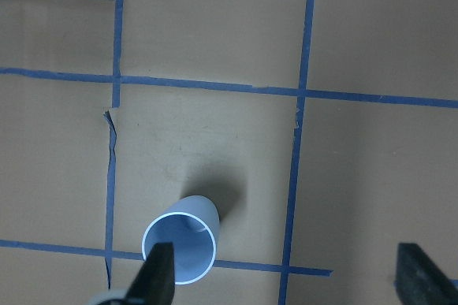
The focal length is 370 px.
fingertips → the cup located at column 188, row 225 ... 34.9 cm.
